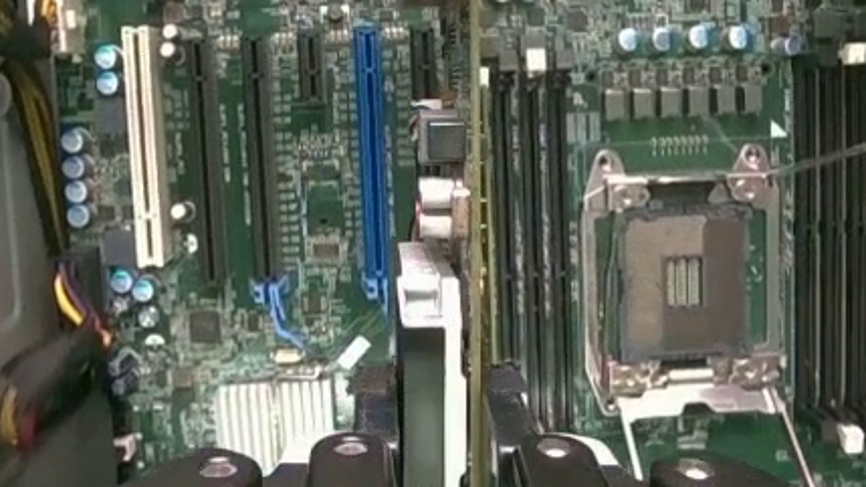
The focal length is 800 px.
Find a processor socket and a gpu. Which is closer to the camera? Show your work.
Processor socket: at (683, 279), depth ≈ 30.3 cm
Gpu: at (426, 449), depth ≈ 13.8 cm
Compare the depths: 13.8 < 30.3
Answer: gpu
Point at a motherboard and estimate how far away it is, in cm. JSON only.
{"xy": [313, 199], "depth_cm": 29.8}
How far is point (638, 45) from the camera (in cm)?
29.6
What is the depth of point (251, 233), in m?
0.298
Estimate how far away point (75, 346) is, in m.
0.242
